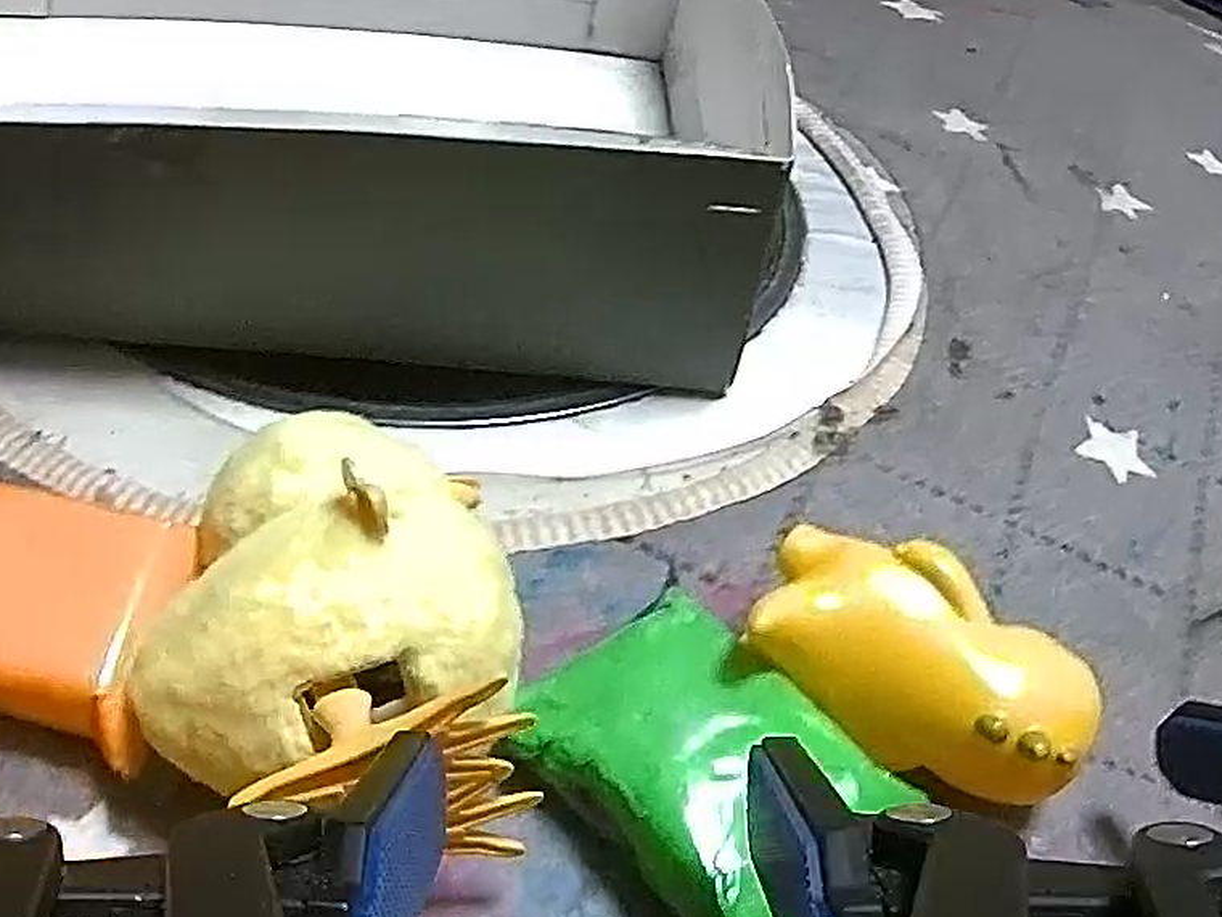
Prompt: From the camera's view, which of the two is not the leftmost: the yellow plush chick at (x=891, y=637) or the green packet at (x=650, y=724)?
Response: the yellow plush chick

Prompt: Hauling the yellow plush chick over to the green packet at (x=650, y=724), which side of the yellow plush chick is the leading side, left or right?
Response: left

Prompt: To slide the container at (x=95, y=21) away from the centre of the photo, which side of it should you push on, left or right?
Response: right

